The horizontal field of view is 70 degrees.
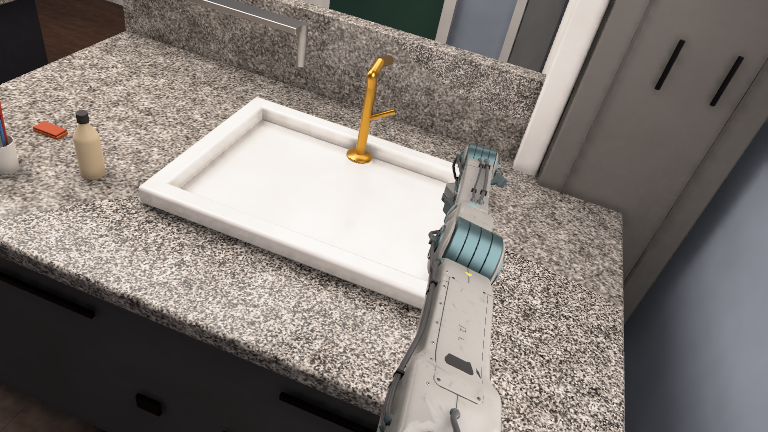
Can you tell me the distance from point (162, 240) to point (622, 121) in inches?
55.52

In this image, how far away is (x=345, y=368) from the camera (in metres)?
1.23

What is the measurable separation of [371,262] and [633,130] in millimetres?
967

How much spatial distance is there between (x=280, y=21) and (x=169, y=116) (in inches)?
19.80

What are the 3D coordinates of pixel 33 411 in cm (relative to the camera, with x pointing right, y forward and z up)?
(-123.0, 193.7, -68.6)

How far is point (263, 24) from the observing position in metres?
1.92

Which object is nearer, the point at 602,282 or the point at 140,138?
the point at 602,282

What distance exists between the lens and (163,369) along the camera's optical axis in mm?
1538

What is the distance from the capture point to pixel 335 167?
5.908 ft

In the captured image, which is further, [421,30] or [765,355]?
[421,30]

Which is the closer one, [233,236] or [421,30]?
[233,236]

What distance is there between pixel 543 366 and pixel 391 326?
1.244 feet

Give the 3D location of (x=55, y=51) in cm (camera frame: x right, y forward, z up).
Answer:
(-232.8, 391.1, 116.6)

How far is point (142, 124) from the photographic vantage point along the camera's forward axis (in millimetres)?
1824

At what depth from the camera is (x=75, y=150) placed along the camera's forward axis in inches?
59.66

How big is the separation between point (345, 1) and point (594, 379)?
13.715 feet

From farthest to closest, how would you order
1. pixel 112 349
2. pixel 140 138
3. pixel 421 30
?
pixel 421 30 > pixel 140 138 > pixel 112 349

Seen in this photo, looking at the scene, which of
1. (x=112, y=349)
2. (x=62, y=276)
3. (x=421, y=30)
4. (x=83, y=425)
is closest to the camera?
(x=62, y=276)

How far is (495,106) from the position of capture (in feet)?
6.49

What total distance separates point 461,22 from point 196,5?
2.21 metres

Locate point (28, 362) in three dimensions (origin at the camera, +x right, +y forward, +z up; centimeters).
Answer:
(-116.5, 180.8, -48.0)

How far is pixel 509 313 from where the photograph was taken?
1450mm

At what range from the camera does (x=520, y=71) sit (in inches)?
74.93
